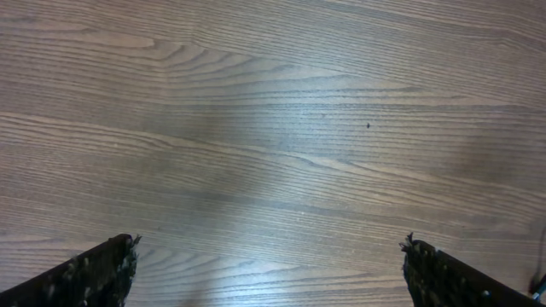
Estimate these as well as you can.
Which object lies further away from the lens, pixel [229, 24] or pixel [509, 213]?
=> pixel [509, 213]
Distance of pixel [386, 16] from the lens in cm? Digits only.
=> 38.1
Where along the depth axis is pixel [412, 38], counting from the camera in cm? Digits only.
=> 38.7
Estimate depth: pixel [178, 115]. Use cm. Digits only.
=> 37.3
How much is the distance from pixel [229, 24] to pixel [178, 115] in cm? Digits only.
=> 13.9
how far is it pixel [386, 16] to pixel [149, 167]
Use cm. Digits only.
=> 38.6
